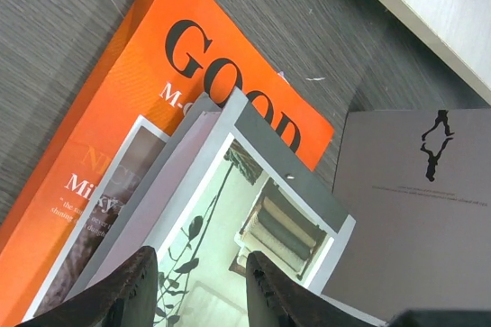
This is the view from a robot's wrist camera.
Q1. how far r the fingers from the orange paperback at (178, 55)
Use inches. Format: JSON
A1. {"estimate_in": 5.5}

